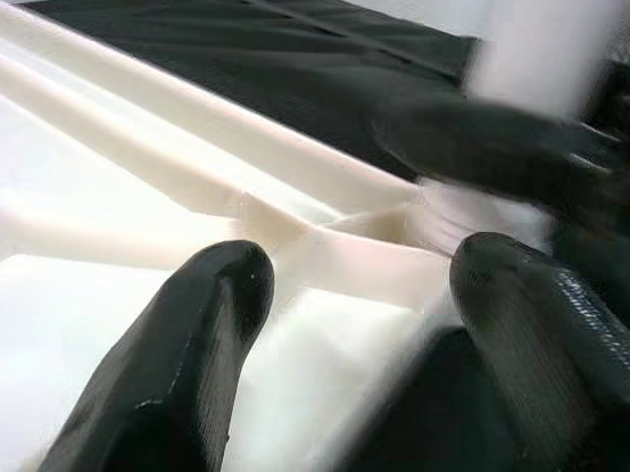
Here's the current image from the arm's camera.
Range to point (522, 247) in meters? Round it.
Answer: The camera is 0.08 meters from point (522, 247).
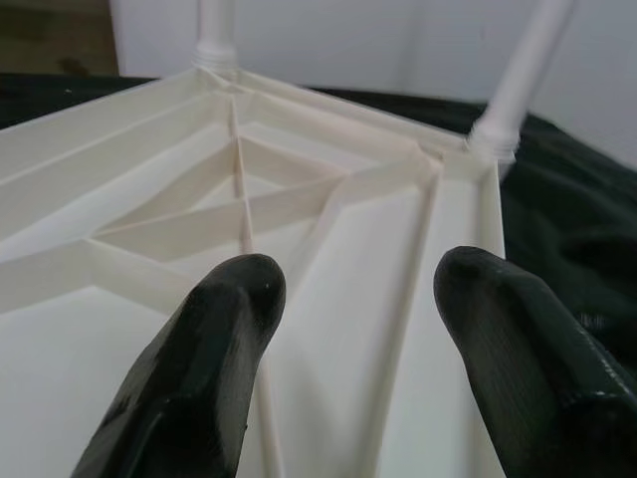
Range to point (395, 54) in meters? Round it.
Answer: The camera is 0.59 meters from point (395, 54).
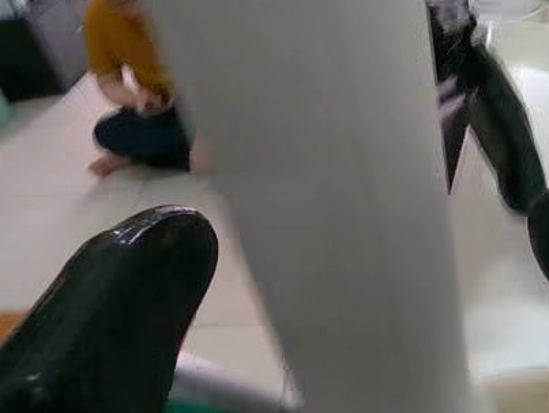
Range to point (157, 221) in meters? Round it.
Answer: The camera is 0.09 meters from point (157, 221).
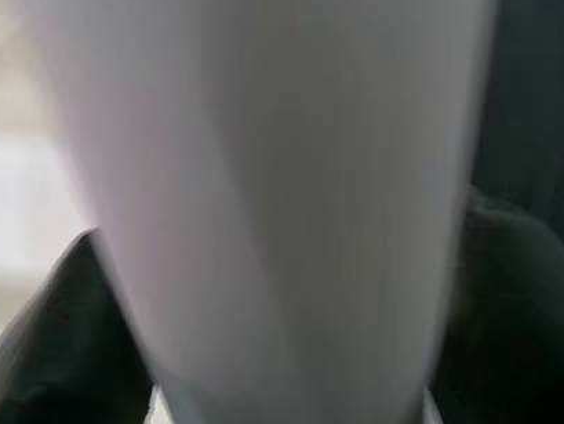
Range to point (14, 329) in meters? Round it.
Answer: The camera is 0.06 meters from point (14, 329).
